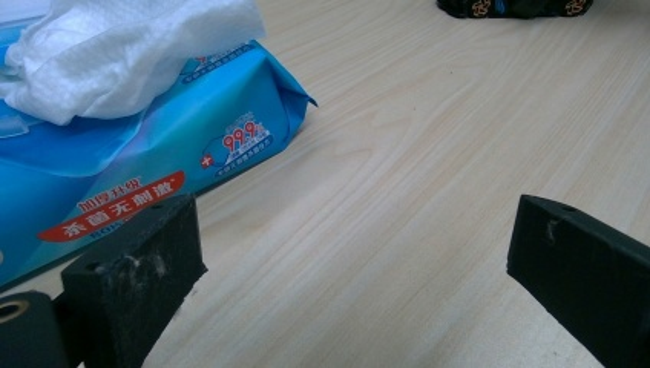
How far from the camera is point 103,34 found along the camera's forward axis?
0.131 m

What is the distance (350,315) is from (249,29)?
136mm

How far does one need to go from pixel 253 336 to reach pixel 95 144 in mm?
104

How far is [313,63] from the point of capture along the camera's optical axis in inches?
10.81

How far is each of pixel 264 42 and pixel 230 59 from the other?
0.511ft

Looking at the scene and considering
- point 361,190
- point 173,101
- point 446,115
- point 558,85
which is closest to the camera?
point 173,101

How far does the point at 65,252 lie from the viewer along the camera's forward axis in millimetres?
149

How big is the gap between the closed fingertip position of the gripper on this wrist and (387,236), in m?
0.058

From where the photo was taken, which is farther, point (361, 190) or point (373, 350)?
point (361, 190)

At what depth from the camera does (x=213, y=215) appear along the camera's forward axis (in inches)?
6.91

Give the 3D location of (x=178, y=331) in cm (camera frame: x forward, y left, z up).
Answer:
(13.7, 6.1, -6.1)

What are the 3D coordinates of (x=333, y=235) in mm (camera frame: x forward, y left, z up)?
(166, -4, -25)

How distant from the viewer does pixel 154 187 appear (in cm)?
15.5

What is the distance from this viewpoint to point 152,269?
68 mm

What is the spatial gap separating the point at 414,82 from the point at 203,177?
0.172 metres

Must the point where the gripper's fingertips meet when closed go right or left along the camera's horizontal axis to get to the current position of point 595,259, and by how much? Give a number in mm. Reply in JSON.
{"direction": "right", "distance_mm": 46}

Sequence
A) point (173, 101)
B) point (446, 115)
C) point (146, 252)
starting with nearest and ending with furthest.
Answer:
point (146, 252)
point (173, 101)
point (446, 115)

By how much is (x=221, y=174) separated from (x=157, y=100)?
0.156ft

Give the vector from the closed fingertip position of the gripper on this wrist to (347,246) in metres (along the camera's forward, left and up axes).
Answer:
(0.048, -0.001, -0.022)

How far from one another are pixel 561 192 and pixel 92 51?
0.770ft

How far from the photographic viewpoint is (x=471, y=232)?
16.5cm

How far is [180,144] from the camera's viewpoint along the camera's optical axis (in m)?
0.153

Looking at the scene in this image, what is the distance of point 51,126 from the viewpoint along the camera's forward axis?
142mm

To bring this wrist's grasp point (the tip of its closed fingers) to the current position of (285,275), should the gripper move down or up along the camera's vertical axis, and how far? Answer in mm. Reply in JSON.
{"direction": "down", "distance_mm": 34}

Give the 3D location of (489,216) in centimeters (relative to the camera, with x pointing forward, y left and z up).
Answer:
(17.1, -8.5, -1.7)

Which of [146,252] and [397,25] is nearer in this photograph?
[146,252]
